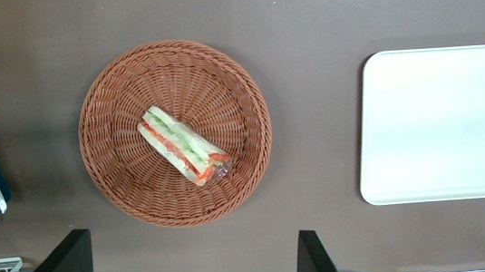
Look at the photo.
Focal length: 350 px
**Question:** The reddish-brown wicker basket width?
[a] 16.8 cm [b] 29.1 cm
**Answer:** [b] 29.1 cm

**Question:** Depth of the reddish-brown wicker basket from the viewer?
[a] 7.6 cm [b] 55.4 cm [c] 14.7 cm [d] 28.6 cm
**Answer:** [b] 55.4 cm

